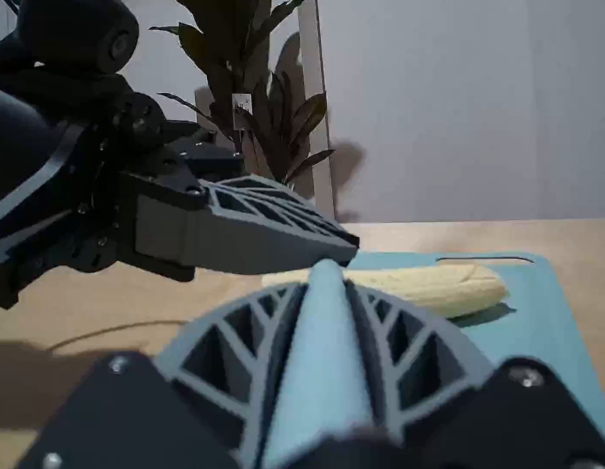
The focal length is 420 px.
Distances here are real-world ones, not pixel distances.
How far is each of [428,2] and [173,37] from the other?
1.171m

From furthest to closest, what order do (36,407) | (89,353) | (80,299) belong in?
(80,299) > (89,353) > (36,407)

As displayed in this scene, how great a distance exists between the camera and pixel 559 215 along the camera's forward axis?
1242mm

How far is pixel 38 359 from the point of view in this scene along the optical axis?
10.07 inches

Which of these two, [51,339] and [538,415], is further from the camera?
[51,339]

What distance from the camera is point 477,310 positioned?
0.803ft

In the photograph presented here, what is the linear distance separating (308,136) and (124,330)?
1379mm

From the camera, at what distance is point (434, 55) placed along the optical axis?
144.4cm

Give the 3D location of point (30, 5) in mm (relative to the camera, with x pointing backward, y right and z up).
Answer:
(-136, -101, 81)

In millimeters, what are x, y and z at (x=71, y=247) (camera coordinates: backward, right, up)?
(-159, -88, -7)

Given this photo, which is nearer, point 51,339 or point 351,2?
point 51,339

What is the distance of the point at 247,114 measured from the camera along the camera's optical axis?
140.7 cm

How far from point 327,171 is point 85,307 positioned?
1.401 metres

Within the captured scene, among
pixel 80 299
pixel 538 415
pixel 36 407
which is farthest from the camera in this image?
pixel 80 299

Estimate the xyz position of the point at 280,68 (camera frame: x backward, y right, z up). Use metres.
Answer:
(-1.489, -0.086, 0.603)

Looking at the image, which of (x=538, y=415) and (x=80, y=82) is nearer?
(x=538, y=415)

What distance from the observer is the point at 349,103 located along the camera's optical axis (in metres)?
1.624

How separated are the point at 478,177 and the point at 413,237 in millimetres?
1204

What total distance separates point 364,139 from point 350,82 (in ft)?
0.772

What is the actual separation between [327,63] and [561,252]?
146.8cm

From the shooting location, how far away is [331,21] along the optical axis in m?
1.568

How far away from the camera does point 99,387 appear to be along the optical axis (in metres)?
0.074

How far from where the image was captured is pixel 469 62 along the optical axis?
140.1 centimetres
